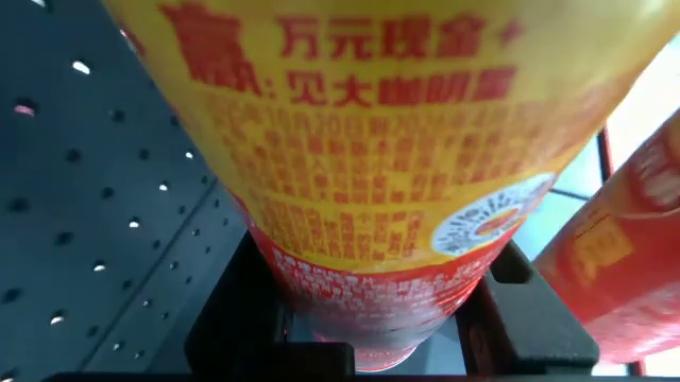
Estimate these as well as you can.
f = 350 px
Tell me the distance from the viewpoint to the point at (x=546, y=233). (Unit: inches) -> 11.3
From the camera, how far is the point at (x=558, y=207), in inches? -> 12.0
distance from camera to the point at (x=582, y=193), in inches? -> 12.5
Please compute the straight-line distance between the point at (x=582, y=193) and the point at (x=546, y=233). (Unit: inches) -> 2.7
Order the point at (x=608, y=235) and the point at (x=435, y=345) by distance to the camera: which is closest? -> point at (x=608, y=235)
Not the pixel distance, the real one: how far is the point at (x=636, y=162) from the point at (x=608, y=235), in inches? -> 1.2
